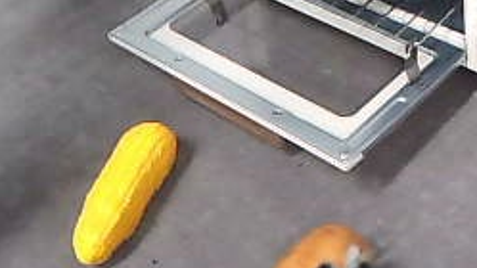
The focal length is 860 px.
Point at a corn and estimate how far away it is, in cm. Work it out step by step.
Position in the image: (136, 167)
Endpoints: (81, 262), (163, 125)
Span in the image = √((163 - 81)² + (262 - 125)²) = 160 px
Real span ≈ 12.8 cm
Distance from the camera = focal length · real span / span in the image = 860 · 12.8 / 160 = 68.8 cm
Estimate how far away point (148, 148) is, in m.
0.70
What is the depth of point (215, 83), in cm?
73.2
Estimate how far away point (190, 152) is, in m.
0.74
